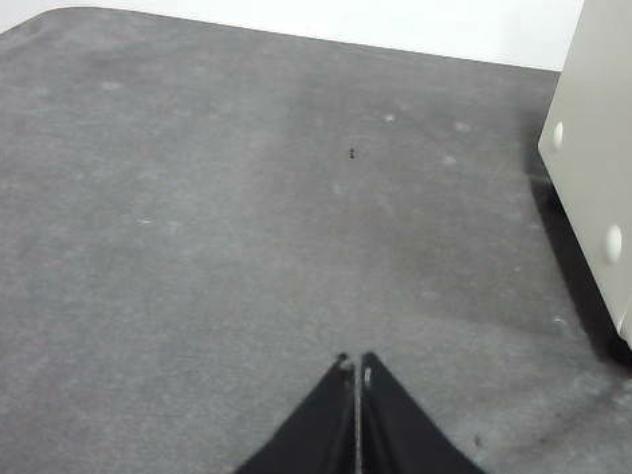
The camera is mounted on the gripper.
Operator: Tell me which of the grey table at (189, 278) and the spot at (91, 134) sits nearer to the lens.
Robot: the grey table at (189, 278)
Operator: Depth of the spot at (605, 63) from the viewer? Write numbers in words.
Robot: thirty-two centimetres
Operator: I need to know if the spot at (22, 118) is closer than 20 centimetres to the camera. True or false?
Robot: false
